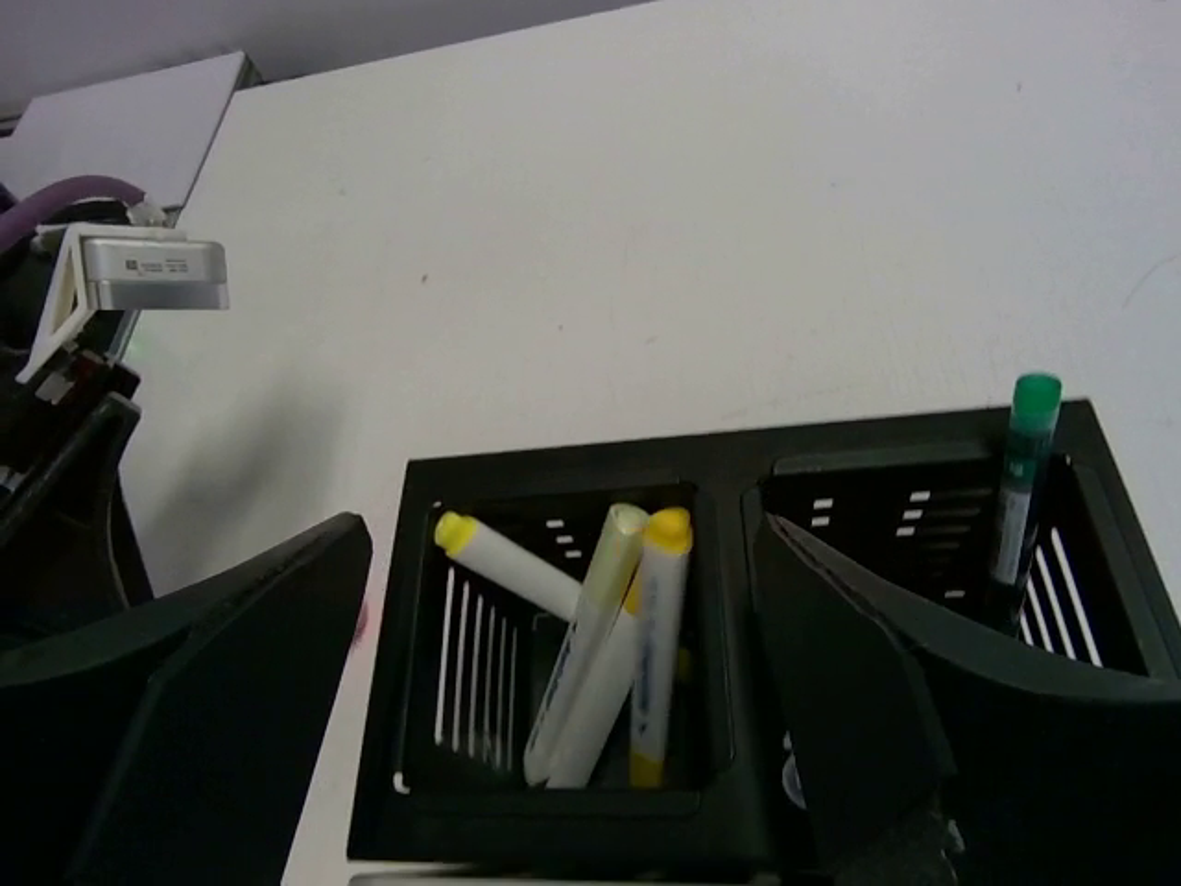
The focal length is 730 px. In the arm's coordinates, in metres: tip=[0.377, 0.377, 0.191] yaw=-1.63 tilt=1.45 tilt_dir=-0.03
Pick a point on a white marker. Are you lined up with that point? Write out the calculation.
White marker: pixel (670, 534)
Going straight down, the gripper lands at: (615, 646)
Error right in the image ≈ 0.020 m
Error up in the image ≈ 0.016 m
Image right, in the arm's axes = (cos(yaw), sin(yaw)) = (cos(-1.63), sin(-1.63)) = (-0.059, -0.998)
Image up, in the arm's axes = (-sin(yaw), cos(yaw)) = (0.998, -0.059)
Move = error right × image right + error up × image up = 0.020 × (-0.059, -0.998) + 0.016 × (0.998, -0.059) = (0.015, -0.021) m
New position = tip + move = (0.377, 0.377) + (0.015, -0.021) = (0.392, 0.356) m
Length of the move = √(0.015² + (-0.021)²) = 0.026 m
Lined up (within 0.02 m)? 0.026 ≥ 0.02, so no
